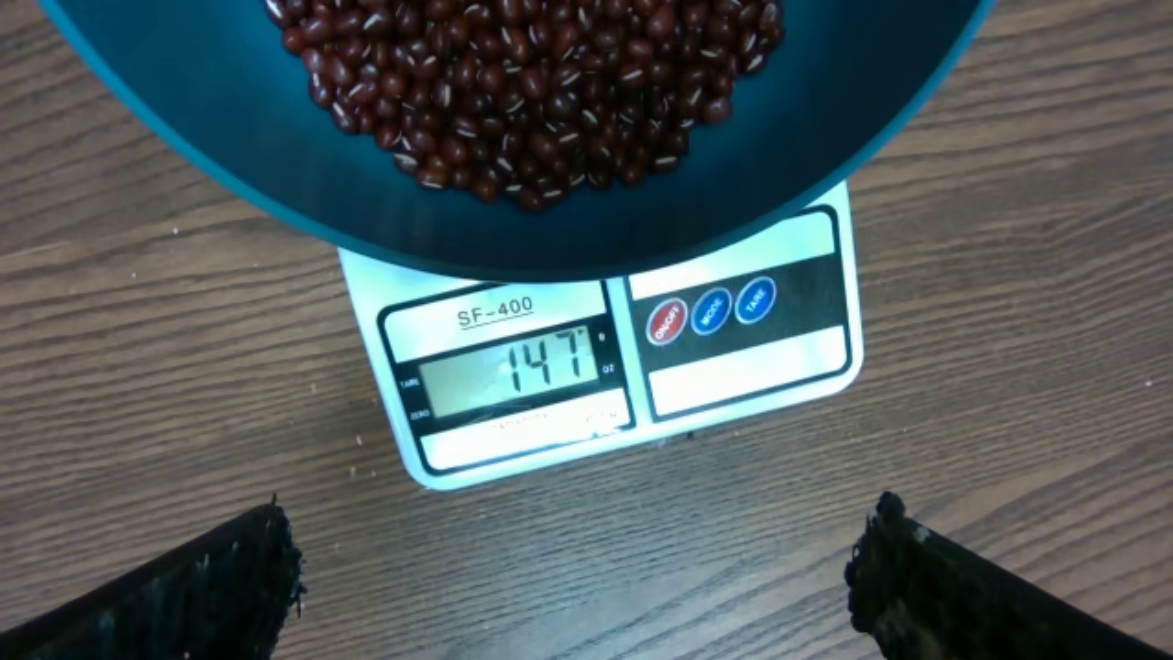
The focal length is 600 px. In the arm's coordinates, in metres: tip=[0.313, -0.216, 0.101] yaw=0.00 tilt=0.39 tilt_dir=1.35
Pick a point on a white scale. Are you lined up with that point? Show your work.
White scale: at (539, 374)
Spot straight below the gripper: (559, 415)
Offset right in the image ≈ -0.006 m
Offset up in the image ≈ 0.013 m
Image right, in the arm's axes = (cos(yaw), sin(yaw)) = (cos(0.00), sin(0.00)) = (1.000, 0.000)
Image up, in the arm's axes = (-sin(yaw), cos(yaw)) = (0.000, 1.000)
Move = offset right × image right + offset up × image up = -0.006 × (1.000, 0.000) + 0.013 × (0.000, 1.000) = (-0.006, 0.013) m
New position = tip + move = (0.313, -0.216) + (-0.006, 0.013) = (0.307, -0.203) m
Distance to move = √((-0.006)² + 0.013²) = 0.014 m
Lined up (within 0.02 m)? 0.014 < 0.02, so yes
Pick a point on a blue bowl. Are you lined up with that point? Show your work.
Blue bowl: at (193, 61)
Spot straight below the gripper: (559, 415)
Offset right in the image ≈ -0.071 m
Offset up in the image ≈ 0.082 m
Image right, in the arm's axes = (cos(yaw), sin(yaw)) = (cos(0.00), sin(0.00)) = (1.000, 0.000)
Image up, in the arm's axes = (-sin(yaw), cos(yaw)) = (0.000, 1.000)
Move = offset right × image right + offset up × image up = -0.071 × (1.000, 0.000) + 0.082 × (0.000, 1.000) = (-0.071, 0.082) m
New position = tip + move = (0.313, -0.216) + (-0.071, 0.082) = (0.242, -0.134) m
Distance to move = √((-0.071)² + 0.082²) = 0.108 m
Lined up (within 0.02 m)? 0.108 ≥ 0.02, so no
